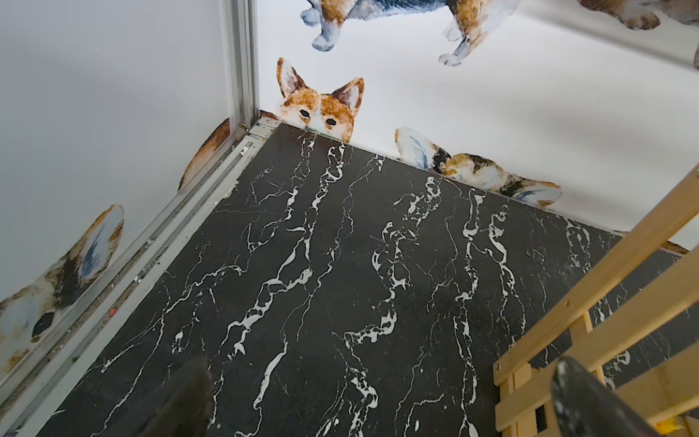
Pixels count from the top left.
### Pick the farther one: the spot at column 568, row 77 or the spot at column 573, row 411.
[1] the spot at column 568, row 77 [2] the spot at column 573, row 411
[1] the spot at column 568, row 77

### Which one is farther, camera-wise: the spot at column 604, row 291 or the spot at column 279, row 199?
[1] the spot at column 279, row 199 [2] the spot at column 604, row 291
[1] the spot at column 279, row 199

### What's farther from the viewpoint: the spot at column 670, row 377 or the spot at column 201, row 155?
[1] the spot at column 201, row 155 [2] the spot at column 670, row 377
[1] the spot at column 201, row 155

